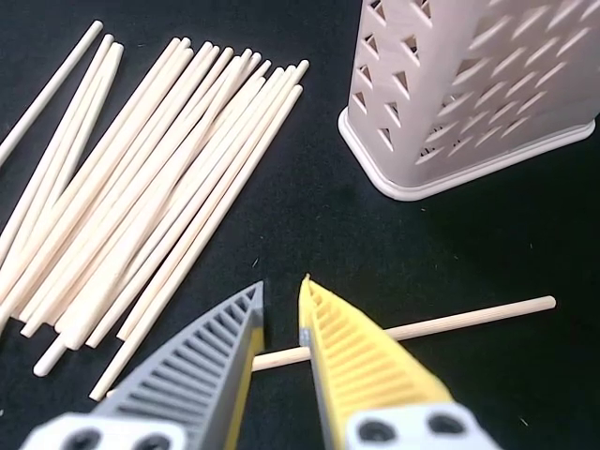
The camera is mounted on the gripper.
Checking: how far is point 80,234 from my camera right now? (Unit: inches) About 8.0 inches from the camera.
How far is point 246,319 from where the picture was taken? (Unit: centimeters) About 11.2 centimeters.
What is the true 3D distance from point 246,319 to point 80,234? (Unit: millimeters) About 127 millimeters.
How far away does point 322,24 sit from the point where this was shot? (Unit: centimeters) It's 29.3 centimeters away.
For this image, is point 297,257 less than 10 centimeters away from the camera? Nope
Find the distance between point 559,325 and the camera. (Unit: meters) That's 0.187 meters.
